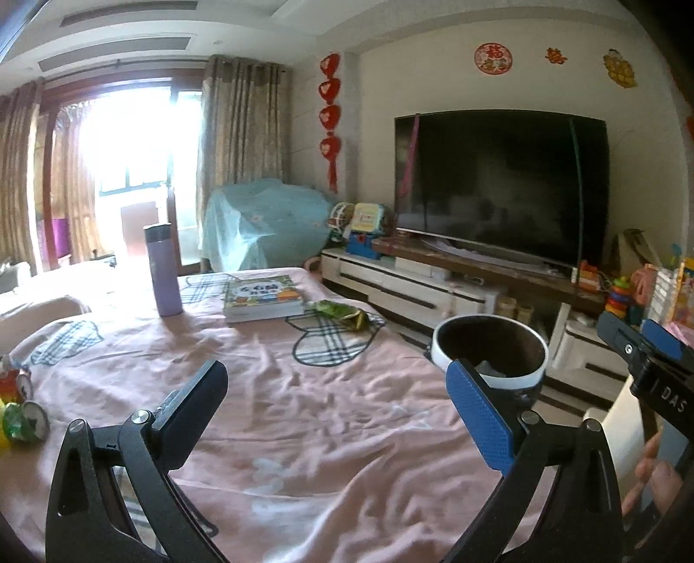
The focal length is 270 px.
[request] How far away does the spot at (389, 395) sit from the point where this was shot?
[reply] around 1.0 feet
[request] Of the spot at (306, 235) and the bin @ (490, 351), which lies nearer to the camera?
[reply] the bin @ (490, 351)
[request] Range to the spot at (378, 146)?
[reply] around 5.7 feet
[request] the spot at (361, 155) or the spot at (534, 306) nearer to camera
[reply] the spot at (534, 306)
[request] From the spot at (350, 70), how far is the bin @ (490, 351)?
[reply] around 7.3 feet
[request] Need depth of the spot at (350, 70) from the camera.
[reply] around 5.4 feet
